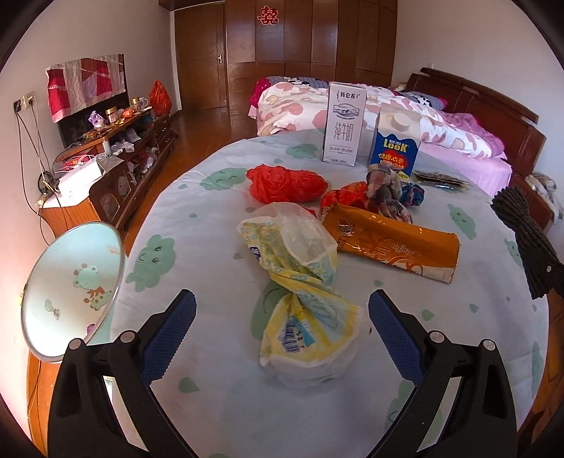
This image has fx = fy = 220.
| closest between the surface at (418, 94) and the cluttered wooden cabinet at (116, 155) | The cluttered wooden cabinet at (116, 155) |
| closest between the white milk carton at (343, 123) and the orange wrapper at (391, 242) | The orange wrapper |
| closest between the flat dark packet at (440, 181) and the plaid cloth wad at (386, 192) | The plaid cloth wad |
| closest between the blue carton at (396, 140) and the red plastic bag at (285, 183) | The red plastic bag |
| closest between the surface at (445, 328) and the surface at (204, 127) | The surface at (445, 328) |
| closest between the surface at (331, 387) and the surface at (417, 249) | The surface at (331, 387) |
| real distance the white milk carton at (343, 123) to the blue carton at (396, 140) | 8.6 cm |
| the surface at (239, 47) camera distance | 224.9 cm |
